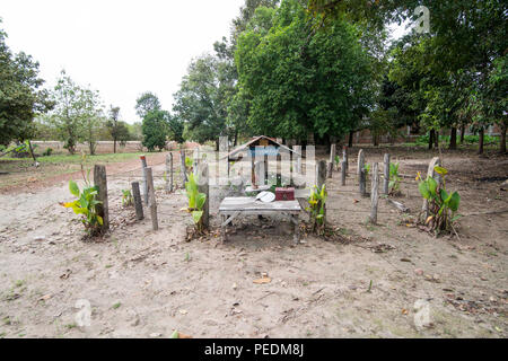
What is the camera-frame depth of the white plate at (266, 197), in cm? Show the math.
Edge pixels: (256, 196), (275, 196)
Real size across the view: about 36.4 cm
Size in the image = 275 - 256 = 19 px
Focal length: about 270 px
Distance from the camera = focal length * real size / size in the image = 270 * 36.4 / 19 = 517.3 cm
